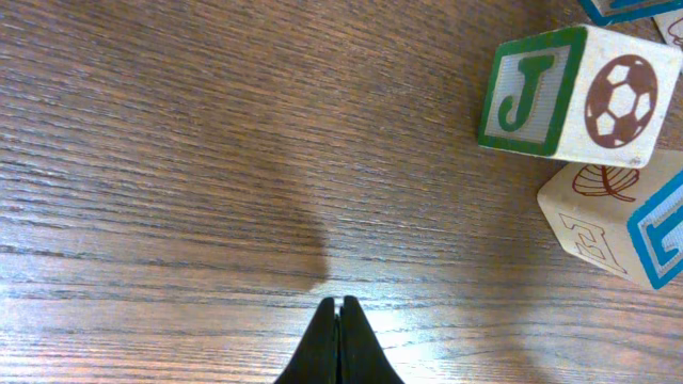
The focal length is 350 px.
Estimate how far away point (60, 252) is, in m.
0.086
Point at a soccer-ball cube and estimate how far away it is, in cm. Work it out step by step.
Location: (582, 84)
Opposite edges: (568, 159), (595, 28)
Size in the image = √((595 − 568)² + (159 − 28)²) = 134 px
Physical size ≈ 2.9 cm
Distance from the camera = focal length × physical size / size in the image = 350 × 2.9 / 134 = 7.6 cm
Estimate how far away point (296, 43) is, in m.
0.089
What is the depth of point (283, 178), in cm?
9.7
